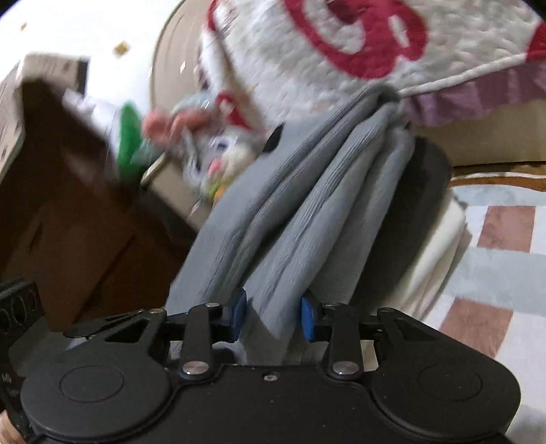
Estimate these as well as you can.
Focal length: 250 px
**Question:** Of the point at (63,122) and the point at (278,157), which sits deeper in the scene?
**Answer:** My answer is the point at (63,122).

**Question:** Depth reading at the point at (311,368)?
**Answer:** 0.060 meters, roughly.

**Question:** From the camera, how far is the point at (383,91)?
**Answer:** Around 0.201 meters.

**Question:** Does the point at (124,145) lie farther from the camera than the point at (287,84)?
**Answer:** Yes.

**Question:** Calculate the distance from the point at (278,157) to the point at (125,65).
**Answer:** Around 1.161 meters, point to point.

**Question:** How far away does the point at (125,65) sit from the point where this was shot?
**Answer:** Depth: 0.814 meters.

